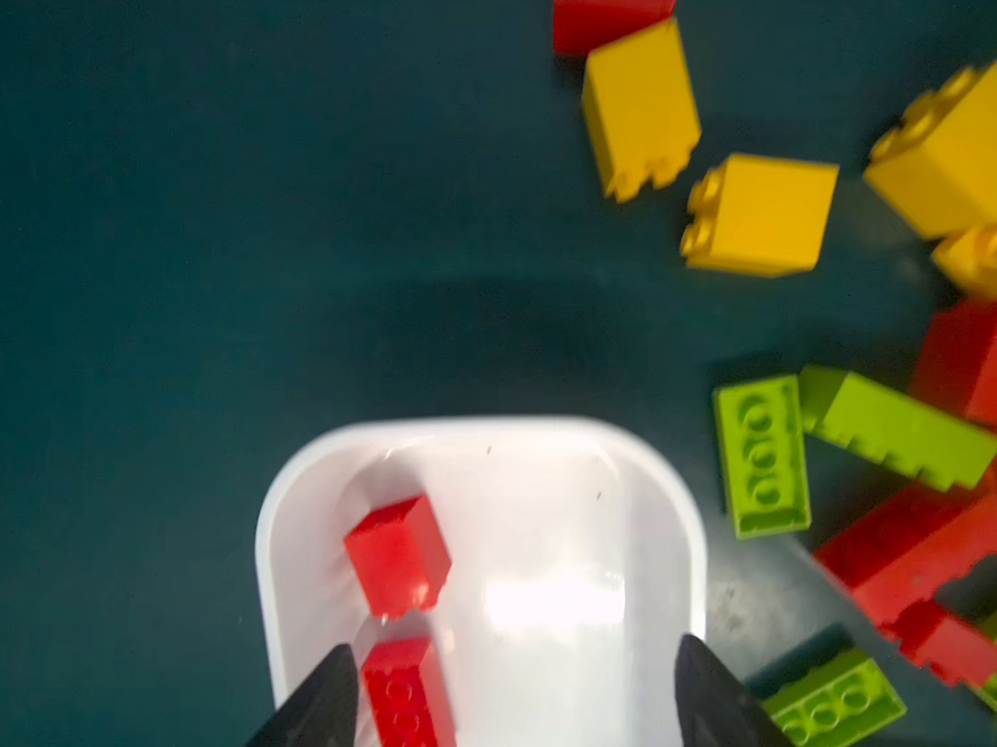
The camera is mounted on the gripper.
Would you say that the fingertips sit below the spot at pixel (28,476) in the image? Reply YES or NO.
YES

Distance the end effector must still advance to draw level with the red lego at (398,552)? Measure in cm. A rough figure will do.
9

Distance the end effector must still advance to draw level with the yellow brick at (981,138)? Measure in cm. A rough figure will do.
11

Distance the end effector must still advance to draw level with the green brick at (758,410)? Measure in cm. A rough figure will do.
11

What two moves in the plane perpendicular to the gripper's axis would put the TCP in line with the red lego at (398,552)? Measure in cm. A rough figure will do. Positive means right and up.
[-5, -6]

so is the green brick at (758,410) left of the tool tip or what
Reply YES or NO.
NO

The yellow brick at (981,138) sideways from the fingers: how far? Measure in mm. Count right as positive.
165

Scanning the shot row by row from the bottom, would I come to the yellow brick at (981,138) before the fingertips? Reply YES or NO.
NO

